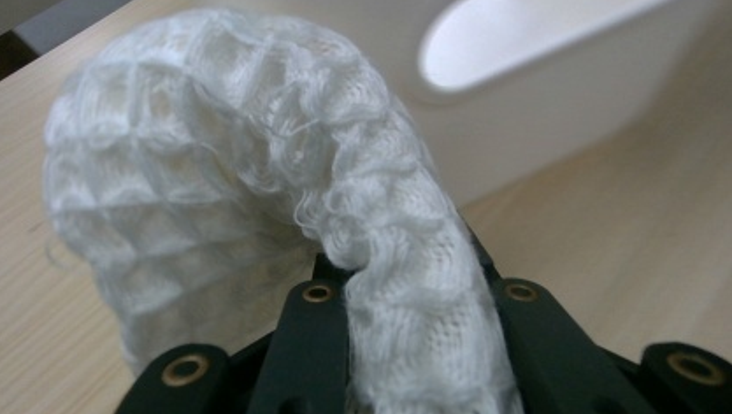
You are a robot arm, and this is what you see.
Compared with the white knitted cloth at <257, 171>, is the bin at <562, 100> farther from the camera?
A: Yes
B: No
A
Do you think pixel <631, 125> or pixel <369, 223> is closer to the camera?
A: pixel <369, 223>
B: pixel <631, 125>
A
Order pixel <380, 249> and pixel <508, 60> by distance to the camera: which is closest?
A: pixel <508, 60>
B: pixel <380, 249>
B
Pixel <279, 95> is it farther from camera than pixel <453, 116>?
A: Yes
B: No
B
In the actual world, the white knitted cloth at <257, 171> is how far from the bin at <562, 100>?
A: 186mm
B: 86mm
A
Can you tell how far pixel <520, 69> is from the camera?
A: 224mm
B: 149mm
A
